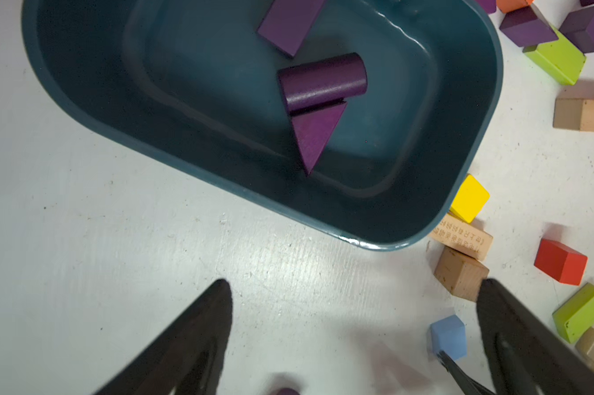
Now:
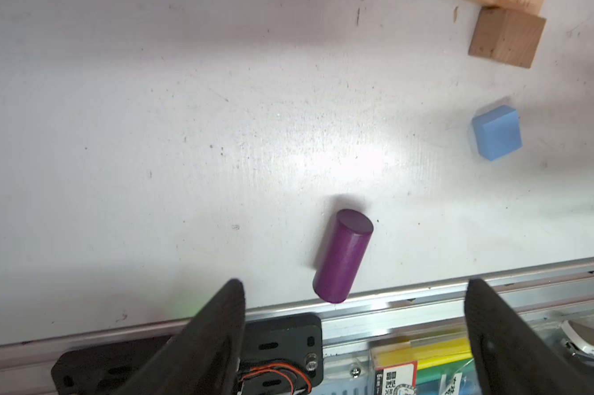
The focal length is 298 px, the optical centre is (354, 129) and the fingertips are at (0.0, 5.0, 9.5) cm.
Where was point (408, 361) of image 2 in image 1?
out of view
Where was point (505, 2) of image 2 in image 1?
[462, 248]
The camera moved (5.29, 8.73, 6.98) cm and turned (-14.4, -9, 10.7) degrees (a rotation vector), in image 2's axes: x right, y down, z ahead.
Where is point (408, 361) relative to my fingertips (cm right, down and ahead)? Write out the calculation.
Same point in image 1: out of view, so can't triangulate
Depth ≈ 26.3 cm
Right of the camera ≈ 4.8 cm
Down from the camera ≈ 19.2 cm
From the fingertips = (right, down, depth) − fingertips = (4.8, 19.2, 26.3) − (0.0, 5.0, 9.5) = (4.8, 14.2, 16.8) cm
Is that point where the fingertips would close? no
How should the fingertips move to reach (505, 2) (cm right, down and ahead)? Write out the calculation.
Same point in image 1: (462, 248)
Lens distortion: small, but non-square pixels can throw off triangulation
Depth ≈ 19.3 cm
Right of the camera ≈ 9.8 cm
Down from the camera ≈ -7.7 cm
From the fingertips = (right, down, depth) − fingertips = (9.8, -7.7, 19.3) − (0.0, 5.0, 9.5) = (9.8, -12.7, 9.8) cm
Is that point where the fingertips would close? no
